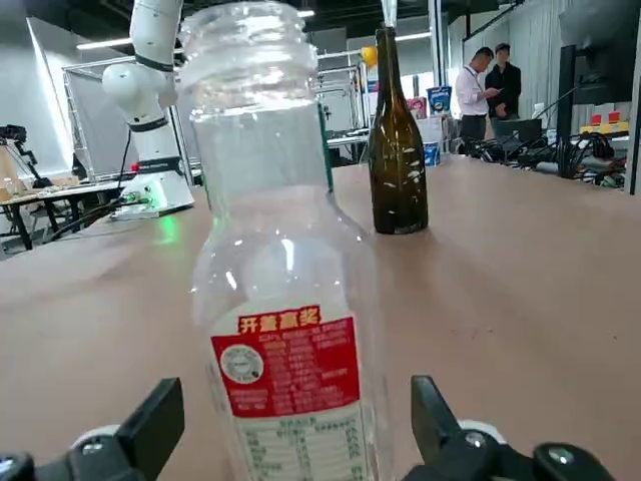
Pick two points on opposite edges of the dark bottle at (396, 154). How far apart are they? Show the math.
True span ≈ 29.1 cm
Opposite edges: (388, 27), (401, 233)
Apparent span = √((401 - 388)² + (233 - 27)²) = 206 px
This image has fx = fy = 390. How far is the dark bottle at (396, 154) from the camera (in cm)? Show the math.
Distance = focal length · true span / apparent span = 390 · 29.1 / 206 = 55.1 cm
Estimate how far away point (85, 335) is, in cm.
39.3
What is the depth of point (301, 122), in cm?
10.9
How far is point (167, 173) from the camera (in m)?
1.070
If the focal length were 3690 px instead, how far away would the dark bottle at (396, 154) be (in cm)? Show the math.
Distance = focal length · true span / apparent span = 3690 · 29.1 / 206 = 521.3 cm
